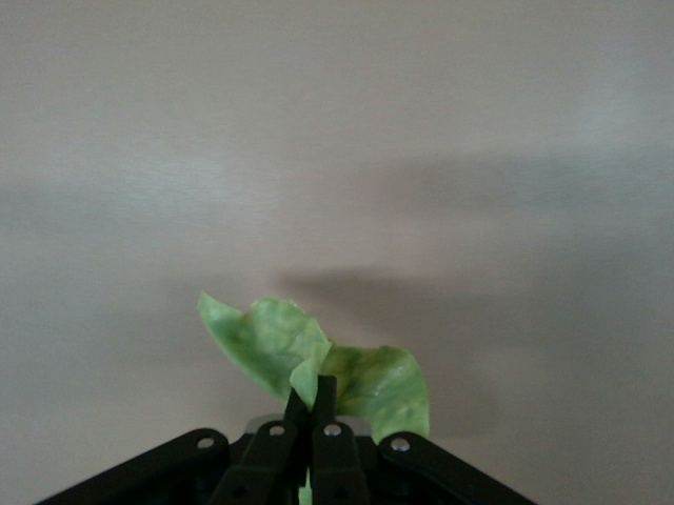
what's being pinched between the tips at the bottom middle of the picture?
it looks like a bit of leafy green, maybe lettuce.

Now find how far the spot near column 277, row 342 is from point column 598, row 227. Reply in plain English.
Just about 20.8 cm.

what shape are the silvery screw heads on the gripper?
they're round.

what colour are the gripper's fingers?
black

